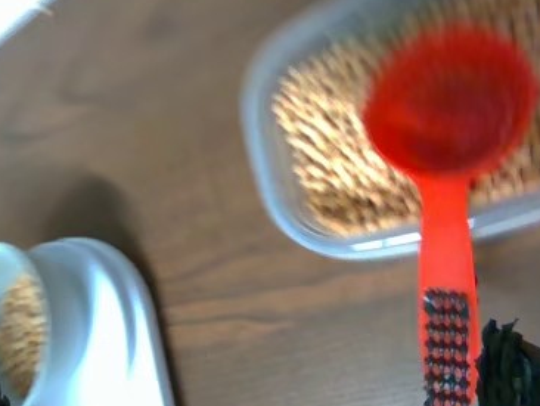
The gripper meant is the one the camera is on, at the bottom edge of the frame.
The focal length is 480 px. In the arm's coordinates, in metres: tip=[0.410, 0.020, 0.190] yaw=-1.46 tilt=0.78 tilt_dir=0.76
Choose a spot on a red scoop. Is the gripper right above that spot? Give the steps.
Red scoop: at (456, 90)
Where the gripper would land: (412, 336)
Error right in the image: about 0.036 m
Error up in the image: about 0.107 m
Image right, in the arm's axes = (cos(yaw), sin(yaw)) = (cos(-1.46), sin(-1.46)) = (0.111, -0.994)
Image up, in the arm's axes = (-sin(yaw), cos(yaw)) = (0.994, 0.111)
Move = error right * image right + error up * image up = 0.036 * (0.111, -0.994) + 0.107 * (0.994, 0.111) = (0.110, -0.024) m
Target = tip + move = (0.410, 0.020) + (0.110, -0.024) = (0.520, -0.004) m
Length of the move = sqrt(0.110^2 + (-0.024)^2) = 0.113 m
Lined up (within 0.02 m)? 0.113 >= 0.02, so no
